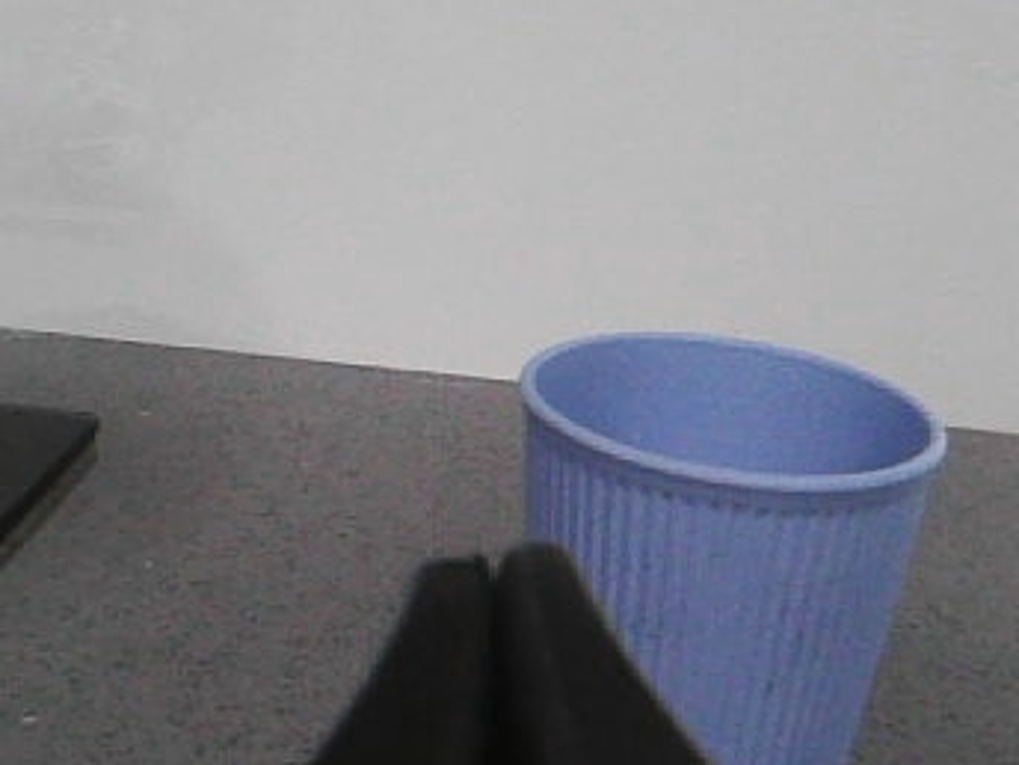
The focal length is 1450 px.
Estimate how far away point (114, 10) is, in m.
0.578
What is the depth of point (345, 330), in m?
0.611
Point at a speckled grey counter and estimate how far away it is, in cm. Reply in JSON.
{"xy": [235, 624], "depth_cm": 40.0}
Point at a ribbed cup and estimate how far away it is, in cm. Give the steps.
Location: (733, 567)
Edge pixels: (529, 520), (886, 630)
Size in the image = sqrt((886 - 529)^2 + (630 - 520)^2) = 374 px
Real size ≈ 7.0 cm
Distance from the camera = focal length * real size / size in the image = 1450 * 7.0 / 374 = 27.1 cm
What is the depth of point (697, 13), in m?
0.565
